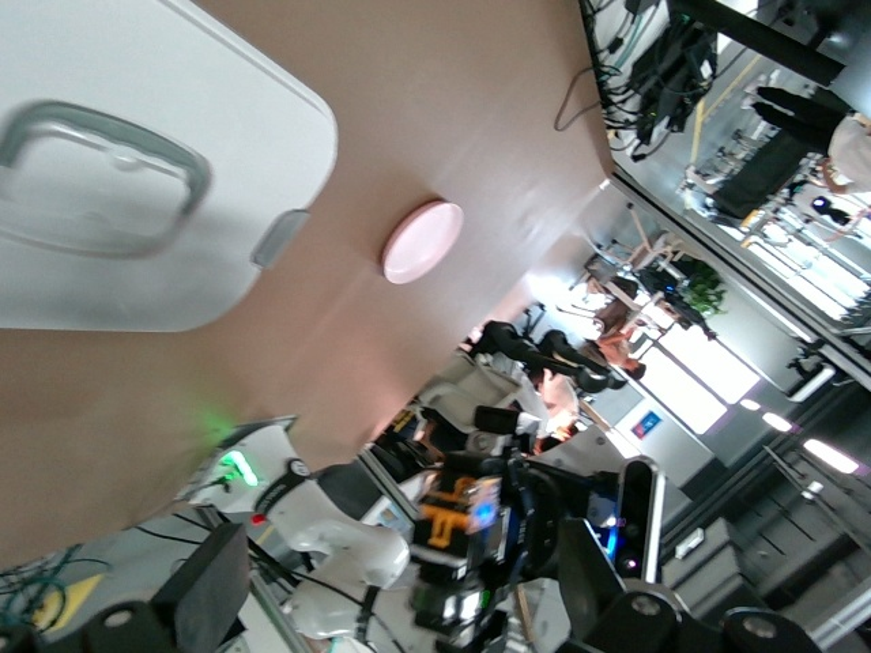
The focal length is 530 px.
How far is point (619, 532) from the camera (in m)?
0.339
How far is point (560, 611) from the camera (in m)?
0.321
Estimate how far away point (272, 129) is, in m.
0.375
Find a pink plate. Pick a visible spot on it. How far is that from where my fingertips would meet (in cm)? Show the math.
Where the fingertips would meet: at (406, 531), depth ≈ 16.4 cm
Pink plate: at (422, 241), depth ≈ 96.9 cm
Forward = object depth - fingertip depth = 96.9 - 16.4 = 80.5 cm
Right of the fingertips ≈ -2.2 cm
Down from the fingertips ≈ -22.9 cm
Total distance = sqrt(forward^2 + right^2 + down^2) = sqrt(80.5^2 + (-2.2)^2 + (-22.9)^2) = 83.7 cm
